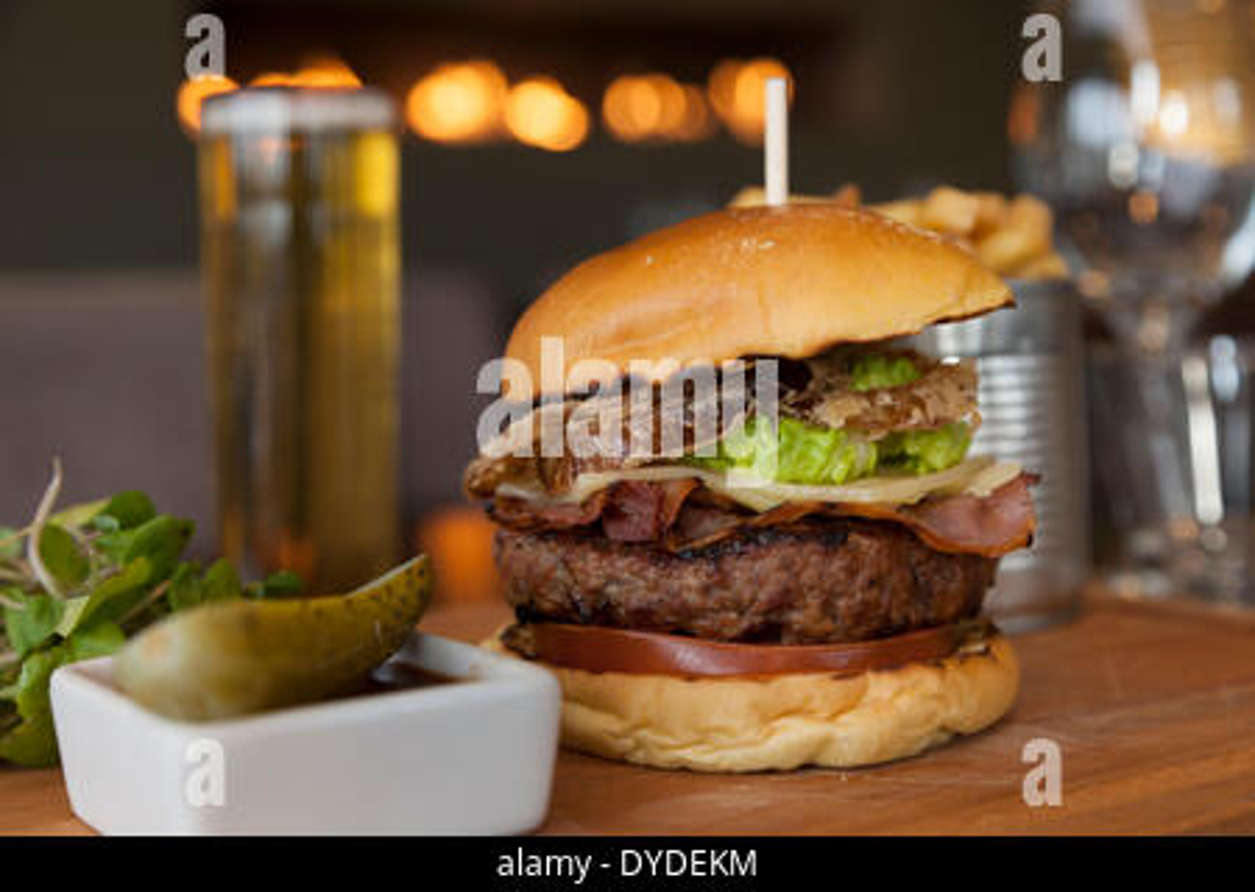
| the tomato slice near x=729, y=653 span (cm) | 10.3 |
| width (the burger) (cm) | 11.7 |
